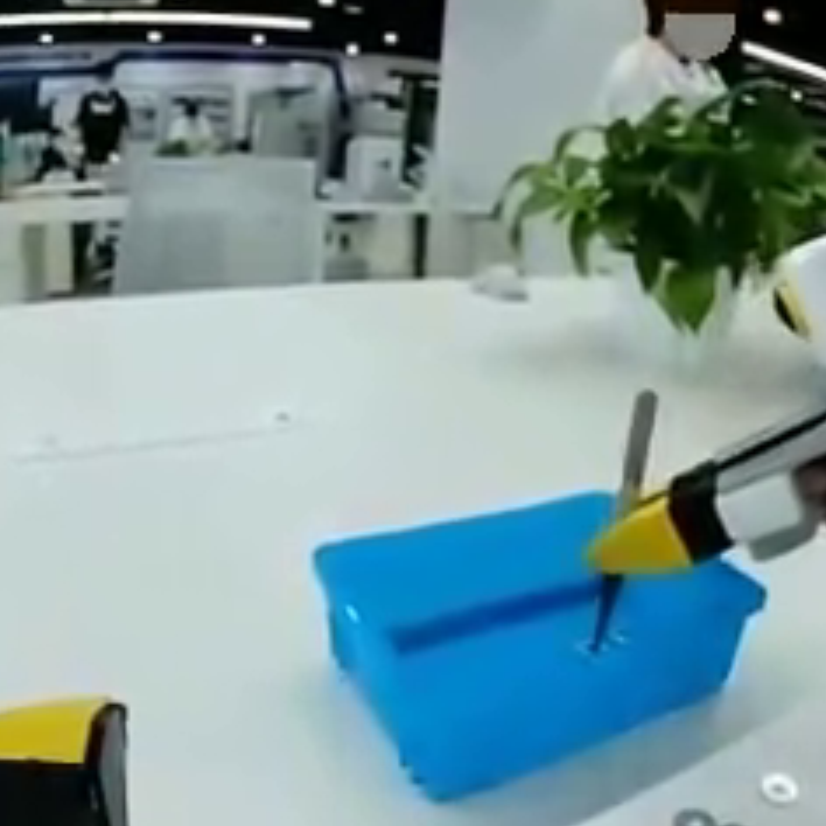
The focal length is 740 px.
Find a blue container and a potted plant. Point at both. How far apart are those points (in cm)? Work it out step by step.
Blue container: at (460, 617), depth ≈ 34.4 cm
Potted plant: at (708, 190), depth ≈ 70.3 cm
Difference across the image ≈ 37.4 cm
Depth difference = 70.3 - 34.4 = 35.9 cm
Distance = √(difference across the image² + depth difference²) = √(37.4² + 35.9²) = 51.8 cm
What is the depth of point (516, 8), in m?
3.166
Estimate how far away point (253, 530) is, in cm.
42.5
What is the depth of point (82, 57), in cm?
442.0
